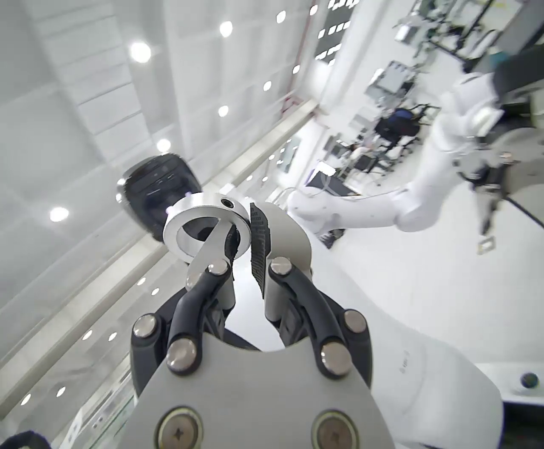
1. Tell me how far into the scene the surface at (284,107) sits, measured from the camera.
Estimated at 703.9 centimeters.
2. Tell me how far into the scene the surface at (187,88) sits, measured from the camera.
Estimated at 387.2 centimeters.
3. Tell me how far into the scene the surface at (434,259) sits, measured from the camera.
Estimated at 162.6 centimeters.
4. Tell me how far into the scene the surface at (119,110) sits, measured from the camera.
Estimated at 324.7 centimeters.
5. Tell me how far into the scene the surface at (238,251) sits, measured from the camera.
Estimated at 13.4 centimeters.
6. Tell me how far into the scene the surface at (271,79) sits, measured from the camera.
Estimated at 561.8 centimeters.
